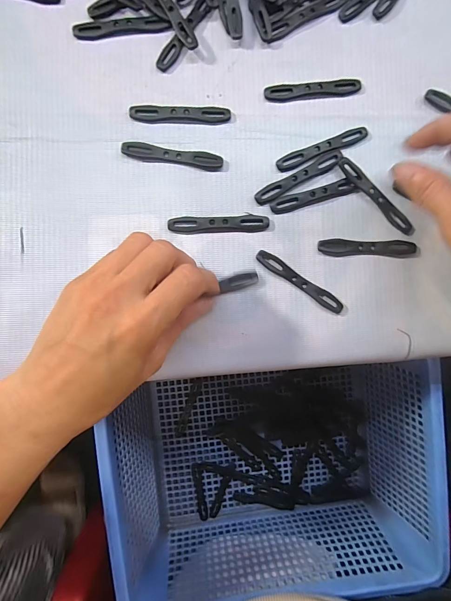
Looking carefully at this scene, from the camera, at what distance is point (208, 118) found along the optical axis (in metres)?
0.229

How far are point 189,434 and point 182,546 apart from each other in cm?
11.4

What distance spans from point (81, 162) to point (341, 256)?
191 millimetres

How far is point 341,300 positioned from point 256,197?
9.3cm

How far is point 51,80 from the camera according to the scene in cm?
22.6

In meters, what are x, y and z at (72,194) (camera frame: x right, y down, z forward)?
(-0.104, -0.072, 0.225)

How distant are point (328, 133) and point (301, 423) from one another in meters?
0.308

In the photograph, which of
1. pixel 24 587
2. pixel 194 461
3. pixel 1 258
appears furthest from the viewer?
pixel 24 587

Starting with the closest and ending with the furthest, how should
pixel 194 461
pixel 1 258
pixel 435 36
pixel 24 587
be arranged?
pixel 1 258 → pixel 435 36 → pixel 194 461 → pixel 24 587

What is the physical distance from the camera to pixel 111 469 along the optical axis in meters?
0.282

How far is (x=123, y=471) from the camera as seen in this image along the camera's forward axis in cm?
30.5

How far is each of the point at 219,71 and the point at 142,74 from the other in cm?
5.3

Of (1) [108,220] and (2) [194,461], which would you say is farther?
(2) [194,461]

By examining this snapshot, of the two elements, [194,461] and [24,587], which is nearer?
[194,461]

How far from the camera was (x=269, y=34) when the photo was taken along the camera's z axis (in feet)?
0.753

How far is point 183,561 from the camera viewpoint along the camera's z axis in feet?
1.120

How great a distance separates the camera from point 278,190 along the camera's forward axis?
0.752ft

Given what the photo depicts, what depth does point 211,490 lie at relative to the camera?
15.20 inches

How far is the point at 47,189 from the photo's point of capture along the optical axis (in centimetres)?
22.4

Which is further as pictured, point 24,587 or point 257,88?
point 24,587

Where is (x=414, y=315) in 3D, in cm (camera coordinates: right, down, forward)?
(13.4, 1.1, 23.4)

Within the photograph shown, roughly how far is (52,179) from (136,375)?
5.90 inches

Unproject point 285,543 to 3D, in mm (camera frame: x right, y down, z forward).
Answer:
(64, 257, 349)
